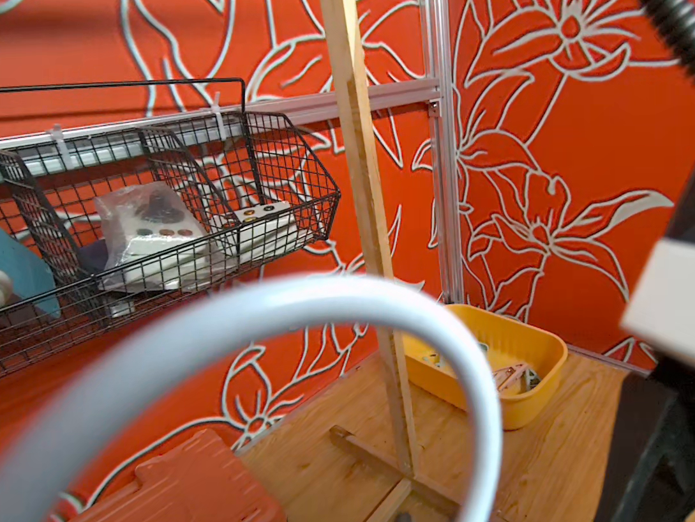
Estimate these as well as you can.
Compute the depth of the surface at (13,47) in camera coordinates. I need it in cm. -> Around 44.4 cm.
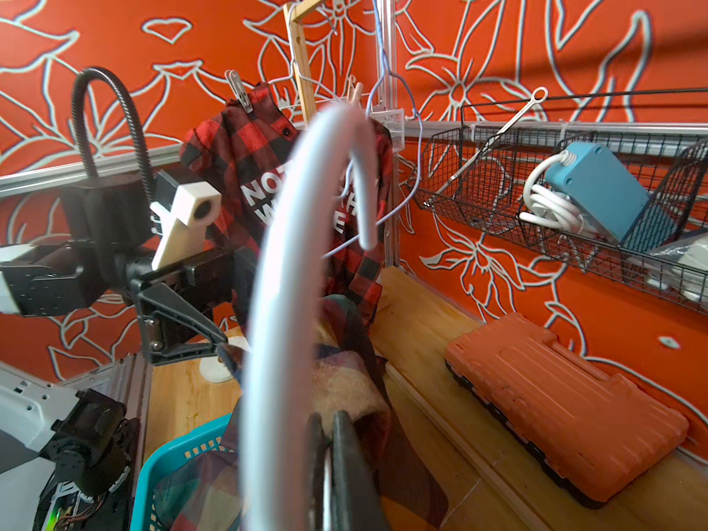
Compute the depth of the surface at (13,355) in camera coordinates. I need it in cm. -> Around 58.9 cm.
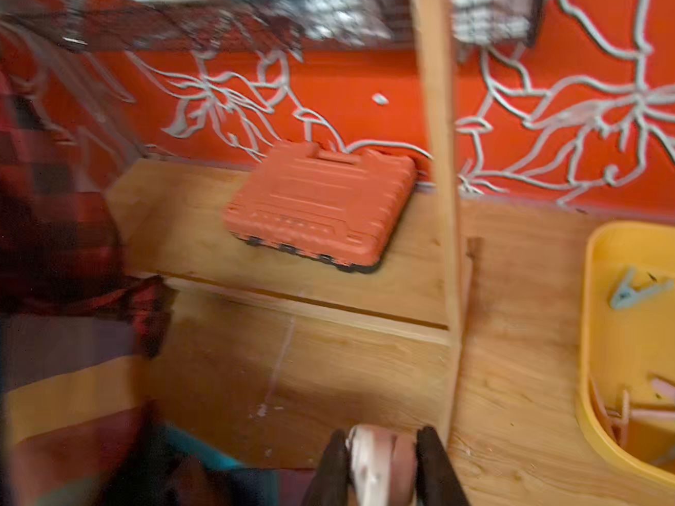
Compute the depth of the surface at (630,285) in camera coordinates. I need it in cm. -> Around 36.6 cm.
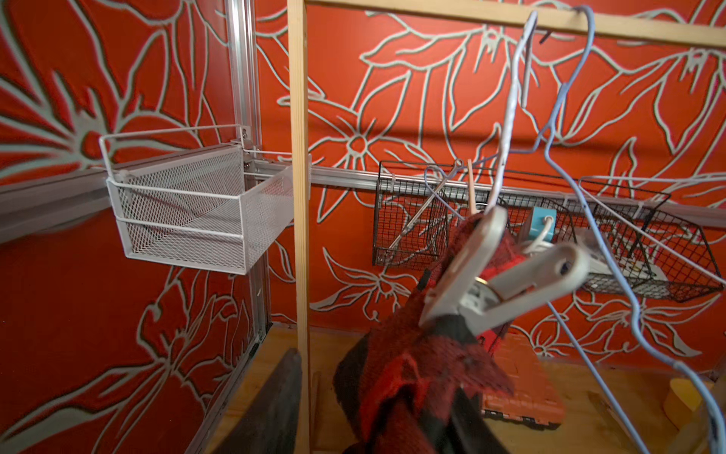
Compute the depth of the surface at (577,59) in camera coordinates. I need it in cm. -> Around 45.2 cm.
